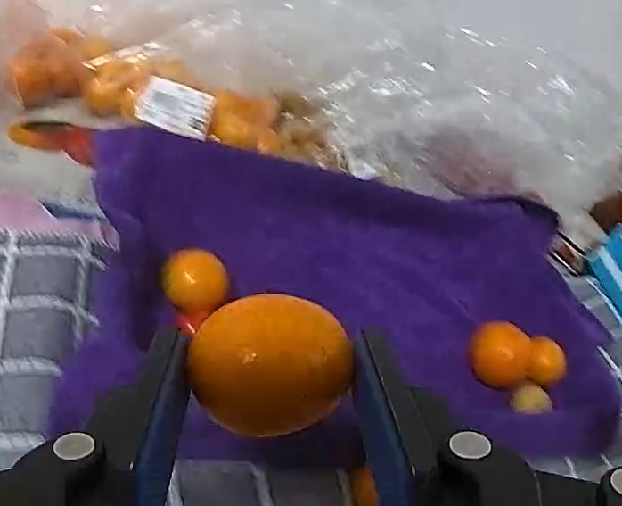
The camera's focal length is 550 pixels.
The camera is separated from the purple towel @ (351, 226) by 409 mm.
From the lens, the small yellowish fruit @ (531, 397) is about 314 mm away.
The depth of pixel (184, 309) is 273 mm.
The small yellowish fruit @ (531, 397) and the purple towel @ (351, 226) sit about 181 mm from each other.
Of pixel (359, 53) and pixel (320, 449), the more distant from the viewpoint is pixel (359, 53).
